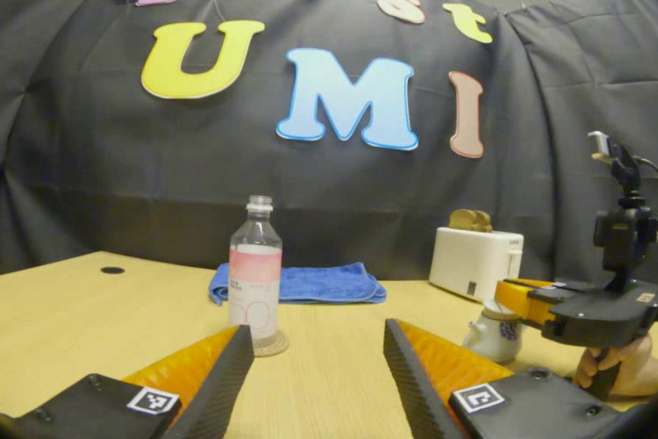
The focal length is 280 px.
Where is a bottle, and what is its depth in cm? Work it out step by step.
Location: (255, 274)
Edge pixels: (229, 269), (279, 272)
Size in pixels = √((279 - 229)² + (272 - 269)²) = 50 px
Actual size ≈ 5.8 cm
Distance = focal length × actual size / size in pixels = 280 × 5.8 / 50 = 32.5 cm
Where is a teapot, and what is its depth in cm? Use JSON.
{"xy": [491, 330], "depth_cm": 25.9}
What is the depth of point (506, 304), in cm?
25.2
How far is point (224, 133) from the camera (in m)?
0.677
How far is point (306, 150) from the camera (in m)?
0.699
